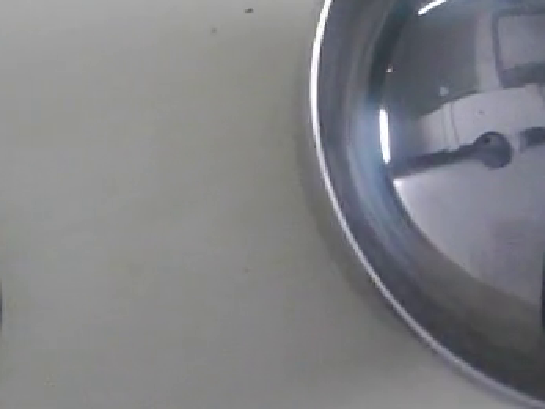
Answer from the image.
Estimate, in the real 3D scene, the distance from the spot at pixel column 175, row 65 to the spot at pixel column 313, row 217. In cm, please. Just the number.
6
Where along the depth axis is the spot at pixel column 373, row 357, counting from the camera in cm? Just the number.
23
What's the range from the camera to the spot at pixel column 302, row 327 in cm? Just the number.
23
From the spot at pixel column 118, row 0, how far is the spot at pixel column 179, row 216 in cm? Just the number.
7
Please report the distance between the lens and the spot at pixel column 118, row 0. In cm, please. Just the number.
24
